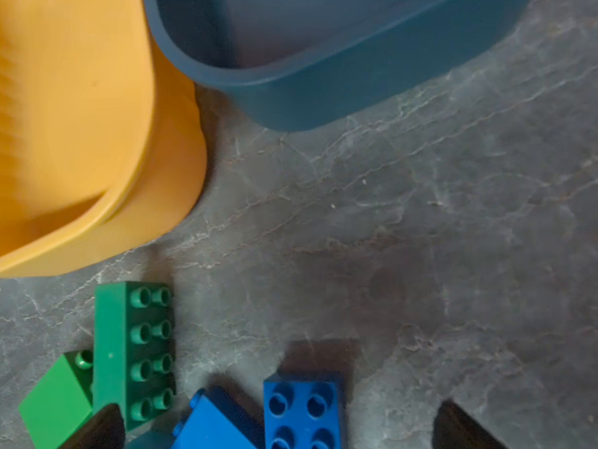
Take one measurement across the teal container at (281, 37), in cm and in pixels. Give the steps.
Physical span ~ 13.1 cm
Opposite edges: (157, 43), (494, 43)
Apparent span = 494 - 157 = 337 px
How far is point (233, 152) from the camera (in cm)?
18.3
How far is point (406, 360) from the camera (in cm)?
14.1
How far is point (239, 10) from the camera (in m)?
0.186
